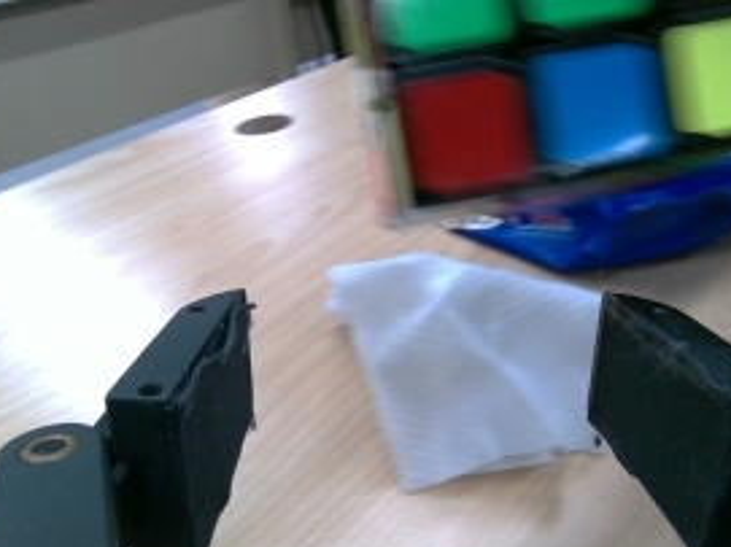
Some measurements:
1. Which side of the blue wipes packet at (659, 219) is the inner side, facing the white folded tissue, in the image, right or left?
left
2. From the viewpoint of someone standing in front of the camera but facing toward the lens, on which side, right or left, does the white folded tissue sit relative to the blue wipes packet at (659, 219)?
right
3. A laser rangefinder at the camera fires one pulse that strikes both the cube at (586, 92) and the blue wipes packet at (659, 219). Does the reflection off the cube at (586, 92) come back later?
no
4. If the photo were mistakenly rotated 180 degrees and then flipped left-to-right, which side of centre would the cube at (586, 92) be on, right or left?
right
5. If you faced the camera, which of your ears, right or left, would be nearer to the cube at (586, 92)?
left
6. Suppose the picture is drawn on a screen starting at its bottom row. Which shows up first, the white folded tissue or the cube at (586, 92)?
the white folded tissue
